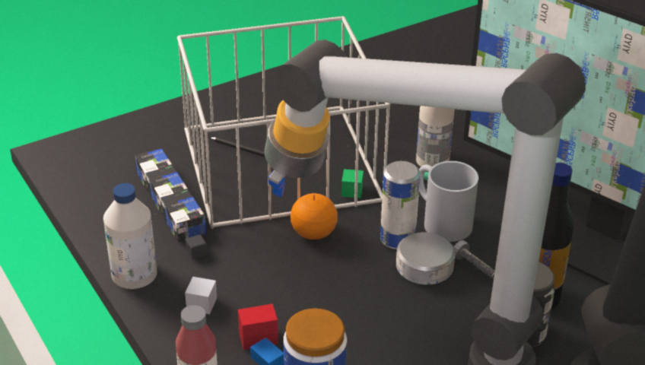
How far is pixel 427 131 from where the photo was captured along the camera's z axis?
1856mm

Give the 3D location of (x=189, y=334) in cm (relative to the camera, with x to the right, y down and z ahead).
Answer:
(-16.3, 18.5, 141.1)

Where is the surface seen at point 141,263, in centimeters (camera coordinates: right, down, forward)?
(-25.7, 11.5, 164.8)

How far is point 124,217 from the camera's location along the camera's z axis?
5.254ft

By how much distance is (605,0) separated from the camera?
234.9 centimetres

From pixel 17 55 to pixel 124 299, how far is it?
7.220ft

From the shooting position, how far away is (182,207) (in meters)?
1.76

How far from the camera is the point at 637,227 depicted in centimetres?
133.4

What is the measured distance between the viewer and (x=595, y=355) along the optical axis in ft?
4.81

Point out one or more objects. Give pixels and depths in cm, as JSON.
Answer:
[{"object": "can", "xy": [425, 258], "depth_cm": 167.5}, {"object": "jar", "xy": [315, 339], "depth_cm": 140.4}]

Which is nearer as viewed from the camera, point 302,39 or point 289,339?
point 289,339

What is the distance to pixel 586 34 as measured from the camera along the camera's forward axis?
159.0cm

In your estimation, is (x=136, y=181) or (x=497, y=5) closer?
(x=497, y=5)

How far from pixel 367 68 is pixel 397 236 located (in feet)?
1.34

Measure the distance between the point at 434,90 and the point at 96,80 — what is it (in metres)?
2.38

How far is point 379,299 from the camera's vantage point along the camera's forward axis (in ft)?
5.44

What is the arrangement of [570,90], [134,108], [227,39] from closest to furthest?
[570,90]
[134,108]
[227,39]

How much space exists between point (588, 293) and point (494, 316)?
273 mm
